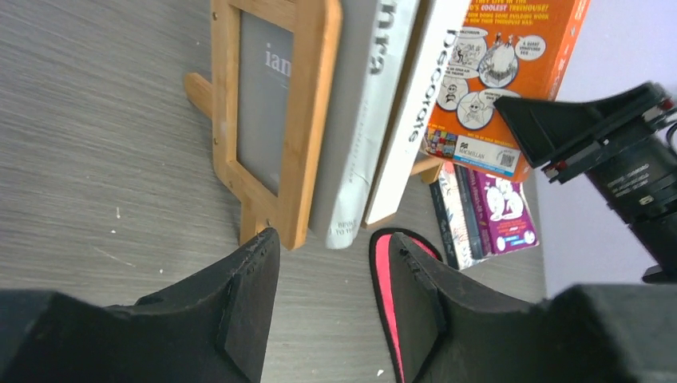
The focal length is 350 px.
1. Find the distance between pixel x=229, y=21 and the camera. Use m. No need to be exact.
0.27 m.
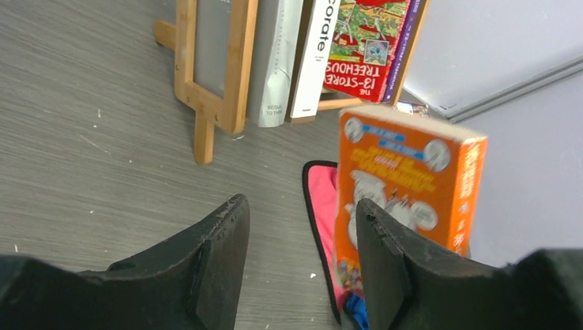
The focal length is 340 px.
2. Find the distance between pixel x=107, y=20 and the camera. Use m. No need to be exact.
0.46 m.
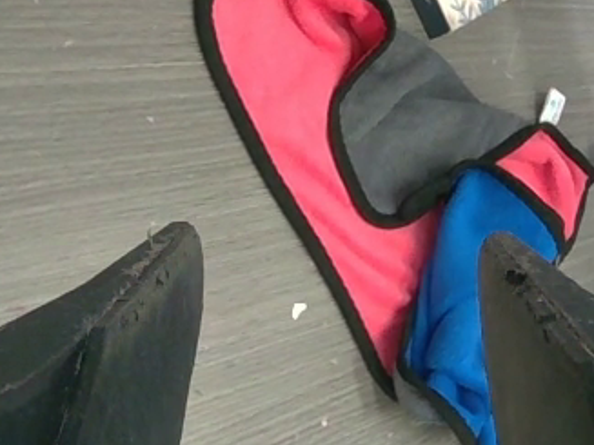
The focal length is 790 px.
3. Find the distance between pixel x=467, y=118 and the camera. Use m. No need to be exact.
0.51 m.
